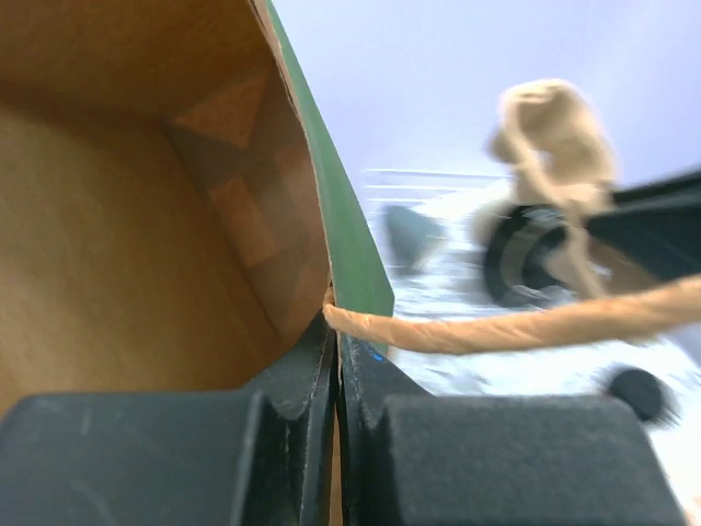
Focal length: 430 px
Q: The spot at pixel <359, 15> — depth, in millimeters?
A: 566 mm.
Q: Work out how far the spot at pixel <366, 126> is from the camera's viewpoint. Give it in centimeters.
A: 70.9 cm, roughly.
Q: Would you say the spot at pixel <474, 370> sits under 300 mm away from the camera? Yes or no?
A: No.
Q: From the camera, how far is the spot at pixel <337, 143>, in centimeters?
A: Approximately 71.2 cm.
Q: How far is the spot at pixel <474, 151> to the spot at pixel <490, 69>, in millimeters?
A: Around 180 mm, point to point.
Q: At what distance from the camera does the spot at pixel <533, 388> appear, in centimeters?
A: It's 66.2 cm away.
